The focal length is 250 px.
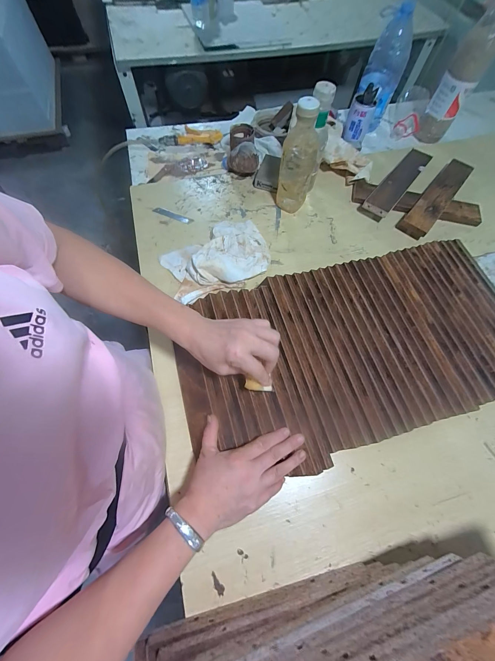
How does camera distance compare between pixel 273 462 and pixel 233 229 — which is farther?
pixel 233 229

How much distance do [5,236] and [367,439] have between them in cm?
49.8

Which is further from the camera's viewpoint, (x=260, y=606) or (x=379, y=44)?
(x=379, y=44)

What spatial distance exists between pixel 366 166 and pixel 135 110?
0.981 metres

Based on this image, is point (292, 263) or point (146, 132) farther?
point (146, 132)

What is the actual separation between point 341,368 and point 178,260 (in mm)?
392

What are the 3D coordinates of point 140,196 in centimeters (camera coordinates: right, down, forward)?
(-26.1, -32.8, 61.9)

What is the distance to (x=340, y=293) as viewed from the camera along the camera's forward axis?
474mm

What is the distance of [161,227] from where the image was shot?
0.593 meters

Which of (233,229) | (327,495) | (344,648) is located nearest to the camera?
(344,648)

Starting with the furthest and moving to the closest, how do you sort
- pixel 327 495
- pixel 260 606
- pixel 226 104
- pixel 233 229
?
pixel 226 104, pixel 233 229, pixel 327 495, pixel 260 606

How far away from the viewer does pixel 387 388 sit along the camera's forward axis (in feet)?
1.345

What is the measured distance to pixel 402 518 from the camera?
1.273 ft

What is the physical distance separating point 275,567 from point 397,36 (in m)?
1.119

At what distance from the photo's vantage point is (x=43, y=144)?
2010 mm

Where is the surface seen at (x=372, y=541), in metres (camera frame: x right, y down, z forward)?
(0.186, 0.311, 0.375)

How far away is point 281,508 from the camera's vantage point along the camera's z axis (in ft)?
1.273

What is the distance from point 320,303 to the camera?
1.527 feet

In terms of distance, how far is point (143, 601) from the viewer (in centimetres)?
24.5

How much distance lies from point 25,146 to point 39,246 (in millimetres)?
2638

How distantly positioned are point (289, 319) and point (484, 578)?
0.379 metres

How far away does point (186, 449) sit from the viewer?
0.418 m

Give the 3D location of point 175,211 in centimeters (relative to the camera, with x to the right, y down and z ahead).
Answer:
(-17.2, -28.4, 60.6)
